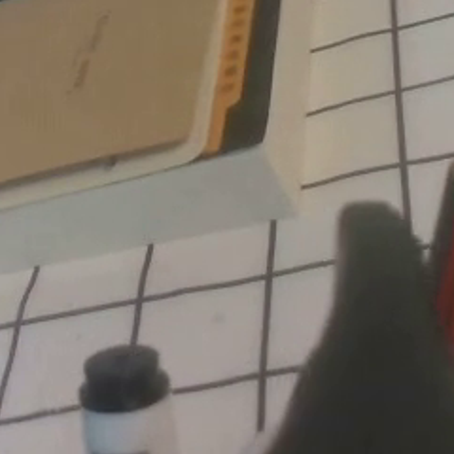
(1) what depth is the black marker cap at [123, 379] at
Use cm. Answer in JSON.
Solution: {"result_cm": 18.6}
